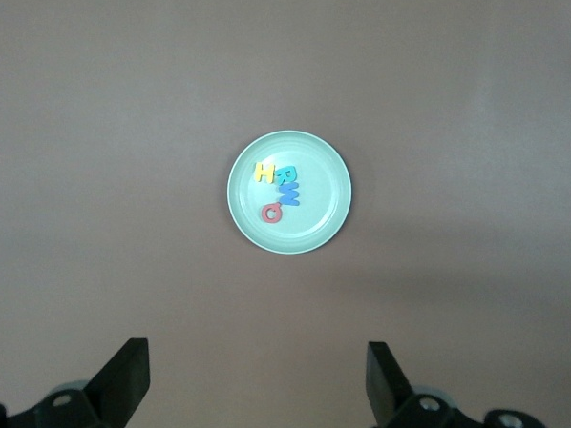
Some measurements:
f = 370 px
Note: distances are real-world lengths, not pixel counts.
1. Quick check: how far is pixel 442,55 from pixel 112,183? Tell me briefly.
That's roughly 585 mm.
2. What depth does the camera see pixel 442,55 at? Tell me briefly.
Somewhere near 592 mm.
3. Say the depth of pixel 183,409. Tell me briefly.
About 672 mm from the camera.
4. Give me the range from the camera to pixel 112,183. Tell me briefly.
Roughly 632 mm.
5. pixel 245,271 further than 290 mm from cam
yes
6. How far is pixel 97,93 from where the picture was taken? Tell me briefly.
Its depth is about 617 mm.
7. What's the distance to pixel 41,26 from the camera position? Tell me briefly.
610 mm from the camera.
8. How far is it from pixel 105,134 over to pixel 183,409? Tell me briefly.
~513 mm
